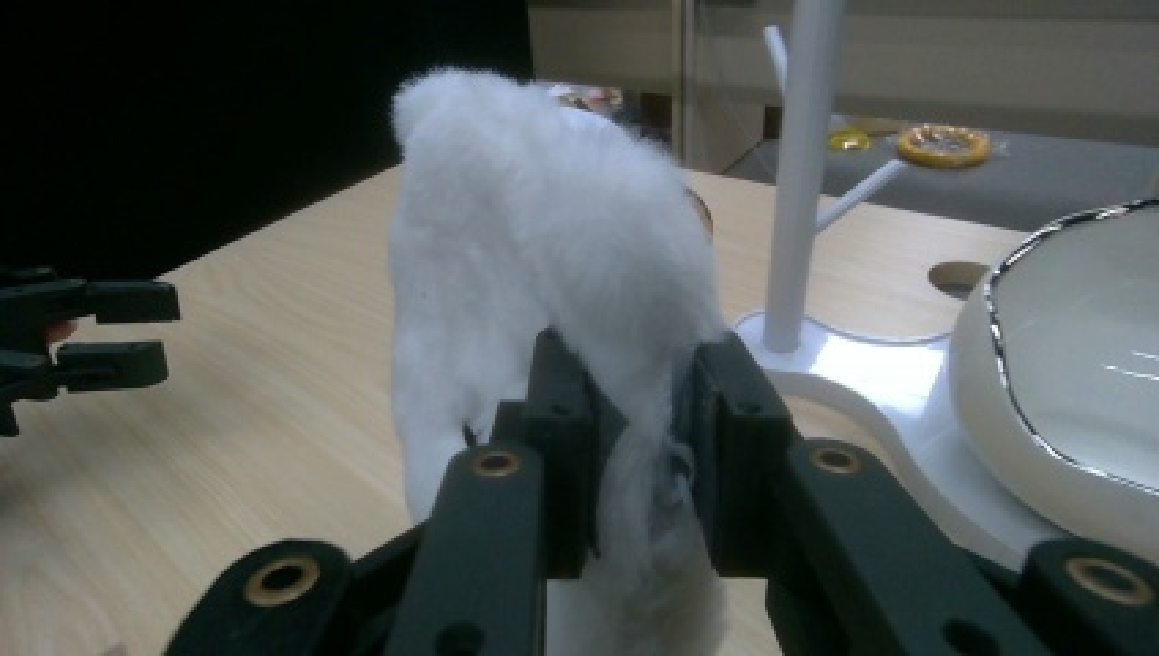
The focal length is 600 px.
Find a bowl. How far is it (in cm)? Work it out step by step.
Location: (1097, 247)
Edges: (1053, 222), (1053, 520)
Size in pixels = 520 - 222 = 298 px
Real size ≈ 11.1 cm
Distance from the camera = focal length * real size / size in pixels = 600 * 11.1 / 298 = 22.3 cm
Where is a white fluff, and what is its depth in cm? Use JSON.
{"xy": [526, 184], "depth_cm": 10.2}
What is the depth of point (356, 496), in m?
0.293
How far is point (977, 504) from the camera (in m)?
0.238
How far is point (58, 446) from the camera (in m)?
0.346
